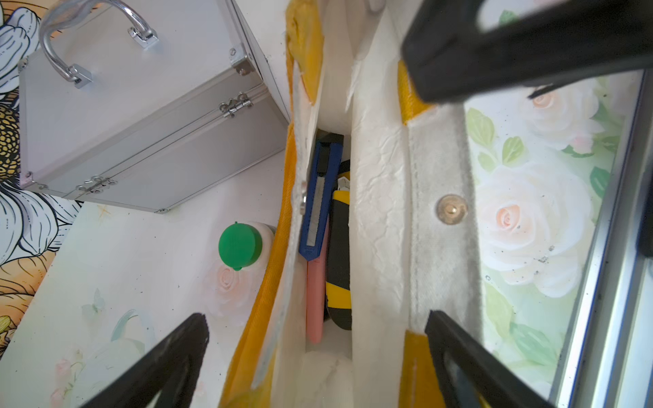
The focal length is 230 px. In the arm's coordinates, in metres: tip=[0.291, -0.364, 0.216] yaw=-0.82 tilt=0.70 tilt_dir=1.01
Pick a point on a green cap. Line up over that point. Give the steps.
Green cap: pixel (240, 247)
Spot straight below the gripper: (353, 273)
Gap right in the image ≈ -0.101 m
Gap up in the image ≈ 0.031 m
Image right, in the arm's axes = (cos(yaw), sin(yaw)) = (cos(-0.82), sin(-0.82)) = (0.682, -0.731)
Image up, in the arm's axes = (-sin(yaw), cos(yaw)) = (0.731, 0.682)
Move = gap right * image right + gap up * image up = -0.101 * (0.682, -0.731) + 0.031 * (0.731, 0.682) = (-0.046, 0.095) m
Target = tip + move = (0.291, -0.364) + (-0.046, 0.095) = (0.245, -0.269) m
Distance to move = sqrt((-0.046)^2 + 0.095^2) = 0.106 m
Lined up to begin with (within 0.02 m)? 0.106 >= 0.02, so no
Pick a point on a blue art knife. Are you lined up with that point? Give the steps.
Blue art knife: pixel (320, 197)
Spot straight below the gripper: (353, 273)
Gap right in the image ≈ -0.027 m
Gap up in the image ≈ 0.078 m
Image right, in the arm's axes = (cos(yaw), sin(yaw)) = (cos(-0.82), sin(-0.82)) = (0.682, -0.731)
Image up, in the arm's axes = (-sin(yaw), cos(yaw)) = (0.731, 0.682)
Move = gap right * image right + gap up * image up = -0.027 * (0.682, -0.731) + 0.078 * (0.731, 0.682) = (0.039, 0.073) m
Target = tip + move = (0.291, -0.364) + (0.039, 0.073) = (0.330, -0.291) m
Distance to move = sqrt(0.039^2 + 0.073^2) = 0.083 m
Lined up (within 0.02 m)? 0.083 >= 0.02, so no
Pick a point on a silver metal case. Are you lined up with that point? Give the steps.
Silver metal case: pixel (123, 116)
Spot straight below the gripper: (353, 273)
Gap right in the image ≈ -0.199 m
Gap up in the image ≈ 0.143 m
Image right, in the arm's axes = (cos(yaw), sin(yaw)) = (cos(-0.82), sin(-0.82)) = (0.682, -0.731)
Image up, in the arm's axes = (-sin(yaw), cos(yaw)) = (0.731, 0.682)
Move = gap right * image right + gap up * image up = -0.199 * (0.682, -0.731) + 0.143 * (0.731, 0.682) = (-0.031, 0.243) m
Target = tip + move = (0.291, -0.364) + (-0.031, 0.243) = (0.260, -0.121) m
Distance to move = sqrt((-0.031)^2 + 0.243^2) = 0.245 m
Lined up (within 0.02 m)? 0.245 >= 0.02, so no
